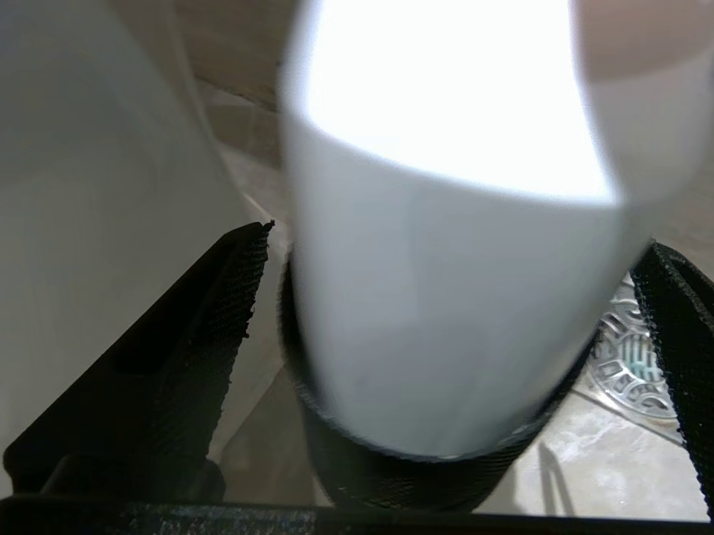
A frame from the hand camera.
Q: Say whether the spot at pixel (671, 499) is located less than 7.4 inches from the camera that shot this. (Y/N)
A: N.
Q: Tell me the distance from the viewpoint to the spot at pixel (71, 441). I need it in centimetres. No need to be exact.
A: 7 centimetres.
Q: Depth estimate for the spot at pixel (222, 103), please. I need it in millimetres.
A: 503 millimetres.
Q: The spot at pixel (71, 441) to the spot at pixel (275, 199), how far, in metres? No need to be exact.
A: 0.37 metres.
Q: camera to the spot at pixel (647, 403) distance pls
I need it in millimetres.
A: 276 millimetres.
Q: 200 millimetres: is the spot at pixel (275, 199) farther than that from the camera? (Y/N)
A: Y.
